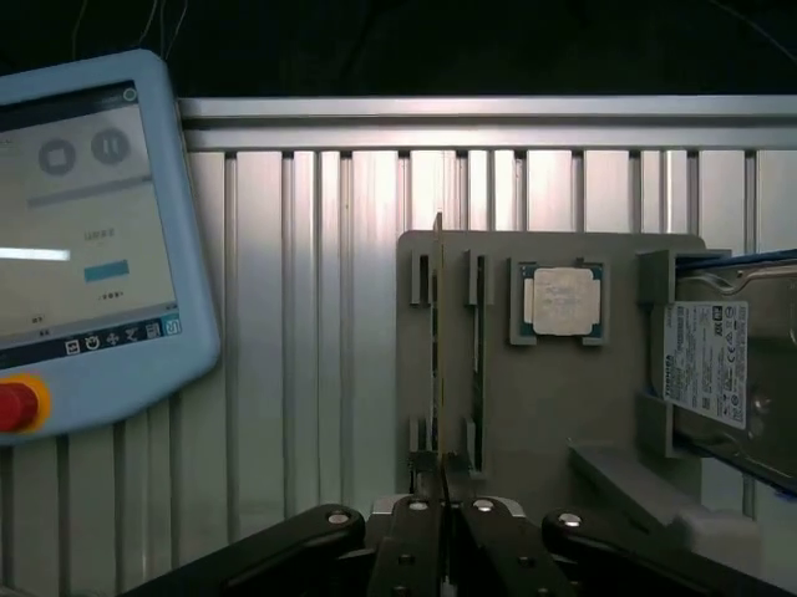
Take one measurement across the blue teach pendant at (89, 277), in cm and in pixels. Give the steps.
True span ~ 22.3 cm
Edges: (51, 68), (115, 420)
Span in the image = sqrt((115 - 51)**2 + (420 - 68)**2) = 358 px
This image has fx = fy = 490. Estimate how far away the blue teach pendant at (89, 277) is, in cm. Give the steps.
Distance from the camera = focal length * true span / span in the image = 490 * 22.3 / 358 = 30.5 cm
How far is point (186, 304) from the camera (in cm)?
30.0
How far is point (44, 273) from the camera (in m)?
0.304
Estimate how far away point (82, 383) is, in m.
0.298
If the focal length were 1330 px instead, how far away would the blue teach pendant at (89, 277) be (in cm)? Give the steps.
Distance from the camera = focal length * true span / span in the image = 1330 * 22.3 / 358 = 82.8 cm
